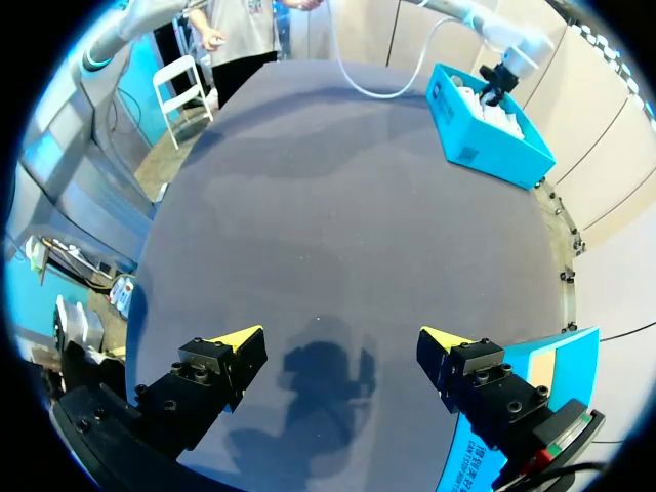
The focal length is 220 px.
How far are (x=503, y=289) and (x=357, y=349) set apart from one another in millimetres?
300

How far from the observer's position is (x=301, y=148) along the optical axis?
0.41 metres

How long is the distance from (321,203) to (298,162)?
0.11m

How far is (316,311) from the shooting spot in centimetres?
30.2

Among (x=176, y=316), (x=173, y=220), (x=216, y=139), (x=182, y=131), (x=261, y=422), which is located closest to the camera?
(x=261, y=422)

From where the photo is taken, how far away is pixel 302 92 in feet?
1.68

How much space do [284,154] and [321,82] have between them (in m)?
0.38

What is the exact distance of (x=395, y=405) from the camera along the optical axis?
255 mm

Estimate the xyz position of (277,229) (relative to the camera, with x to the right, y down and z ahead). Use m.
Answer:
(-0.108, -0.038, 0.345)

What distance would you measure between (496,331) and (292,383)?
354 millimetres

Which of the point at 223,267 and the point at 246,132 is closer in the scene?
the point at 223,267

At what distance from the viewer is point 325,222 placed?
1.160 ft

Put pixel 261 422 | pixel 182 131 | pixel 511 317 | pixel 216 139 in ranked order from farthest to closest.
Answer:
pixel 182 131 > pixel 216 139 > pixel 511 317 > pixel 261 422

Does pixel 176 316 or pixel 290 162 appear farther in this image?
pixel 290 162

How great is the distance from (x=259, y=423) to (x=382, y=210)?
0.41 m

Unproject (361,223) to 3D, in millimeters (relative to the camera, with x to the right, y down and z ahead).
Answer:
(31, -47, 356)

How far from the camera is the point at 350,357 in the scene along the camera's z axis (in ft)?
0.92

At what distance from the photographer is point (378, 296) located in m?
0.32

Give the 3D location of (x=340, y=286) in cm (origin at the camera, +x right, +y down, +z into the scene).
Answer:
(-0.3, 5.1, 31.7)

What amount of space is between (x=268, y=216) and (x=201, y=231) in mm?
135

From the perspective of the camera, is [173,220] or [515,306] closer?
[515,306]

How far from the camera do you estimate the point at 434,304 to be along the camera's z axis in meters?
0.31

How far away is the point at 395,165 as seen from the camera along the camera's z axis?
41.1 centimetres
